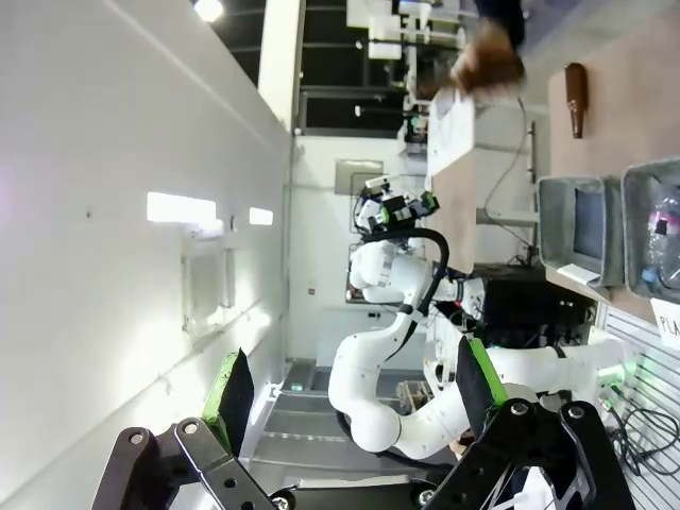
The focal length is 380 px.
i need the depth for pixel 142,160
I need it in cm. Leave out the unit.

186.7

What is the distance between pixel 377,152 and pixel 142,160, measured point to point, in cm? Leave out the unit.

388.1

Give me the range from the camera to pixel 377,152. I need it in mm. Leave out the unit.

5264

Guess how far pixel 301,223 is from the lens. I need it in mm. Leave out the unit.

5296

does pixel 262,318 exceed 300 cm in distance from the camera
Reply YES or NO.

YES

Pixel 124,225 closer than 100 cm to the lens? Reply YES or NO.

NO

